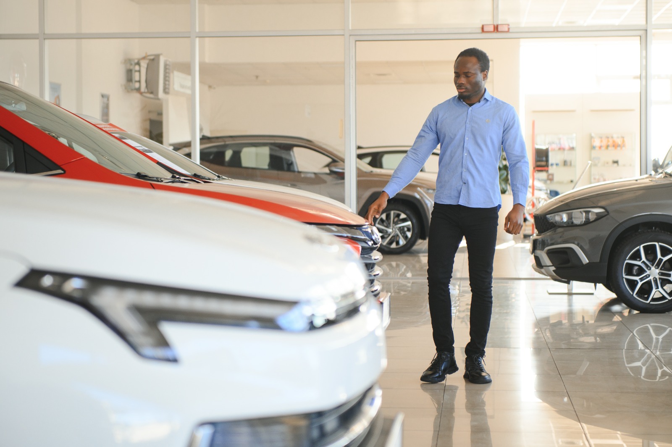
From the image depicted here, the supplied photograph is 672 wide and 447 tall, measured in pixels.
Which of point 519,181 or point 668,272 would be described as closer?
point 519,181

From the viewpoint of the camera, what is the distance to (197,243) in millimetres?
1238

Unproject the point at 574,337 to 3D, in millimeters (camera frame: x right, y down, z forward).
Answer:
(1663, 794, 4785)

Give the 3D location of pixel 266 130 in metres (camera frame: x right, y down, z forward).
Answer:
(-0.82, -1.10, 8.05)

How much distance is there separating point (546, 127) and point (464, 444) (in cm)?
836

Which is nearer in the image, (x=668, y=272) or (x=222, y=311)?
(x=222, y=311)

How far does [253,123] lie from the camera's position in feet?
26.5

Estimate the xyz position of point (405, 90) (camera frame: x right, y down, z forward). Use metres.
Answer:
(0.81, -1.54, 8.00)

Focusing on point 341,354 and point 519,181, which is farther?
point 519,181

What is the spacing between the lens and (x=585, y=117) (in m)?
10.1

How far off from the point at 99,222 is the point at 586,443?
2.34 meters

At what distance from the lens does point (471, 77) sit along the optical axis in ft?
11.8

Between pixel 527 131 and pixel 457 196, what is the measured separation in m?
6.72

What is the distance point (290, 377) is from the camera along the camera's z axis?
1.17 metres

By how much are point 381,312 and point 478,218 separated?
857 millimetres

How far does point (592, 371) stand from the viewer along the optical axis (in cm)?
393

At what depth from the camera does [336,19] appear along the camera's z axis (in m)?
8.01

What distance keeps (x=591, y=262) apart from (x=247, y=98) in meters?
4.37

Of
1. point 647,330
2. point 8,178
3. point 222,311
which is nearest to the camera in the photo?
point 222,311

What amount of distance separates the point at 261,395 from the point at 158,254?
0.98 ft

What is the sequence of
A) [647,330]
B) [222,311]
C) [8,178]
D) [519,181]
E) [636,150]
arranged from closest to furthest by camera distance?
[222,311]
[8,178]
[519,181]
[647,330]
[636,150]

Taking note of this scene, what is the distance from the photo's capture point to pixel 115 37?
8328 mm

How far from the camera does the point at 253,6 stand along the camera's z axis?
8141 mm
